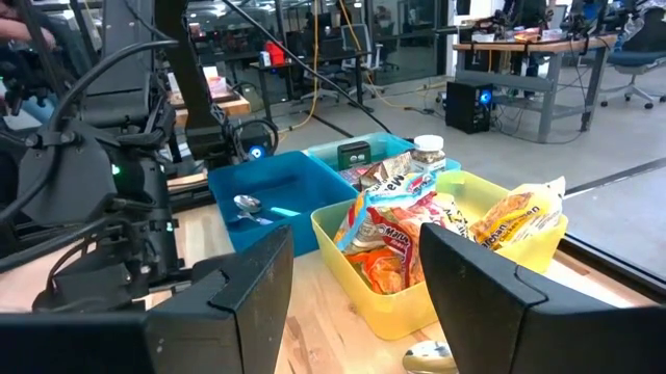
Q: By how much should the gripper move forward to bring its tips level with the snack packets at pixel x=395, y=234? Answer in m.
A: That'd be 0.210 m.
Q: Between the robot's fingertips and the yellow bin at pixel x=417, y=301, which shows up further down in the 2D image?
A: The yellow bin at pixel x=417, y=301 is further down in the 2D image.
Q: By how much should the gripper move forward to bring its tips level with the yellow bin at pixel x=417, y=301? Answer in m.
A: That'd be 0.162 m.
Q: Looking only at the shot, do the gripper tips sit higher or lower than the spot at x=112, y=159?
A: In the shot, the gripper tips appear lower than the spot at x=112, y=159.
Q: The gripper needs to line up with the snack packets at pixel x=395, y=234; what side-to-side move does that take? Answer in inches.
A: My estimate is 2.2 in to the right.
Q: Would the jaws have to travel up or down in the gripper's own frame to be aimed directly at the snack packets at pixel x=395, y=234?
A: Shift down.
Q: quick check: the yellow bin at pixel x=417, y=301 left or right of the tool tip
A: Pretty sure it's right.
